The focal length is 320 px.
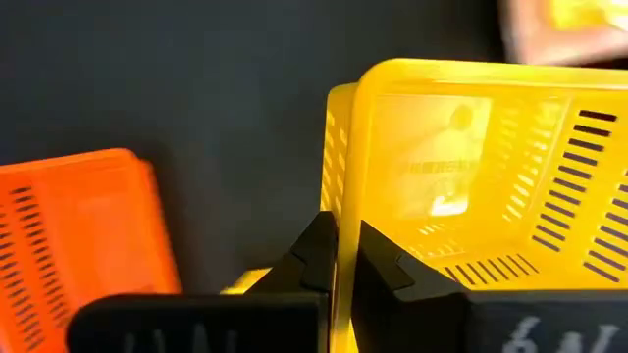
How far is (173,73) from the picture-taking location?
270mm

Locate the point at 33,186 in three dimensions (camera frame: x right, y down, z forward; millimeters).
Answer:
(-231, 8, 262)

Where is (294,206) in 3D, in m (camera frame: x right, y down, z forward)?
(-0.017, 0.028, 0.307)

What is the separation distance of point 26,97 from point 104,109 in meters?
0.06

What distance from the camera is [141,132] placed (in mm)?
279

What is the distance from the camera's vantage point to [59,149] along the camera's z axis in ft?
0.90

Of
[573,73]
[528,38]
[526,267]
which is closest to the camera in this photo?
[573,73]

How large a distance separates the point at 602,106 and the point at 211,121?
0.27m

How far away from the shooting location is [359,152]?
0.246 ft

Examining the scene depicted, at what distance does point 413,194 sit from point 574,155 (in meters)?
0.09

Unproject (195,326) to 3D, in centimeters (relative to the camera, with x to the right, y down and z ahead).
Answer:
(-1.3, 1.6, 3.4)

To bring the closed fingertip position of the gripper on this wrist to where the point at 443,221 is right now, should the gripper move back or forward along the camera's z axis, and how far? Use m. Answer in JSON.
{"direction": "forward", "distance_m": 0.077}

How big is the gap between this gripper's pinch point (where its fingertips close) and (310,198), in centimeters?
19.9

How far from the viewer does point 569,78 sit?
0.283ft

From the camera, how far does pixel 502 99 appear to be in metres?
0.17

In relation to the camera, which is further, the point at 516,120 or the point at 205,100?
the point at 205,100

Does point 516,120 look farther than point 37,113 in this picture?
No

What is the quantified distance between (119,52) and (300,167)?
0.593 ft

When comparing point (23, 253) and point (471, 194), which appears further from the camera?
point (23, 253)

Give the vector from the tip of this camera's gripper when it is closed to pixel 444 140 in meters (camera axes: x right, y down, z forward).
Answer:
(0.060, -0.038, 0.061)

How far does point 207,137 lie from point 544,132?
0.815 ft

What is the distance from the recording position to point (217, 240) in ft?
1.00

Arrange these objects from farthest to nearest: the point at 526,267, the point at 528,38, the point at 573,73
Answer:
the point at 528,38 → the point at 526,267 → the point at 573,73

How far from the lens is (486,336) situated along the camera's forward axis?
36 millimetres

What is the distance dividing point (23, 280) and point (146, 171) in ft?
0.41

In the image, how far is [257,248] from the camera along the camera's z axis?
1.022ft

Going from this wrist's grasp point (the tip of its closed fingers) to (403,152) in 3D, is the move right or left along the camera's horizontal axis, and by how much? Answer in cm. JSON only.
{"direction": "right", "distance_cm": 3.7}
